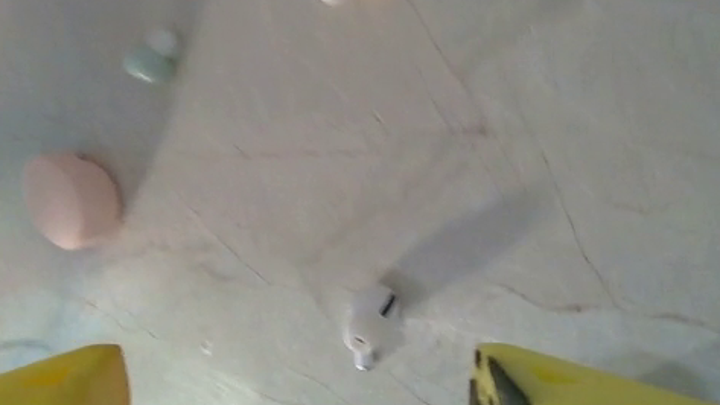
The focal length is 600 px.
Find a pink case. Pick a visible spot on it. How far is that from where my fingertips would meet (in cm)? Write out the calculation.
Where the fingertips would meet: at (297, 375), depth ~ 9.3 cm
Pink case: at (72, 200), depth ~ 27.4 cm
Forward = object depth - fingertip depth = 27.4 - 9.3 = 18.1 cm
Right of the fingertips ~ -10.1 cm
Down from the fingertips ~ -1.2 cm
Distance = sqrt(forward**2 + right**2 + down**2) = sqrt(18.1**2 + (-10.1)**2 + (-1.2)**2) = 20.8 cm
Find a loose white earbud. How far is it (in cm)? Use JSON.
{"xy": [372, 326], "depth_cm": 20.4}
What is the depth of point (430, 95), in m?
0.181
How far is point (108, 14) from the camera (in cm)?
28.0
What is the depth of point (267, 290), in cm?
23.5
